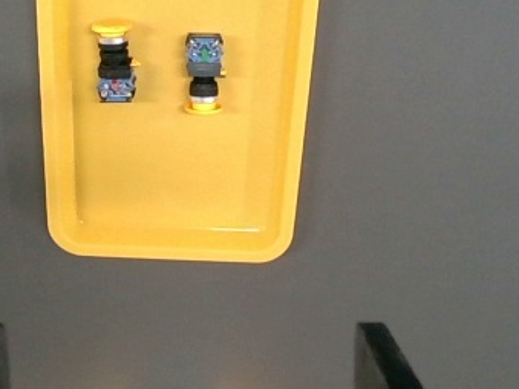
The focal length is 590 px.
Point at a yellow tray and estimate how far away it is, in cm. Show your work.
Location: (149, 179)
Edges: (42, 95), (307, 107)
Size in the image = sqrt((307 - 42)**2 + (107 - 95)**2) = 265 px
True size ~ 26.7 cm
Depth = focal length * true size / size in the image = 590 * 26.7 / 265 = 59.4 cm
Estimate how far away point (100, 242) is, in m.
0.66
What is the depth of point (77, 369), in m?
0.74
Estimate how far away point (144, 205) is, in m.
0.66
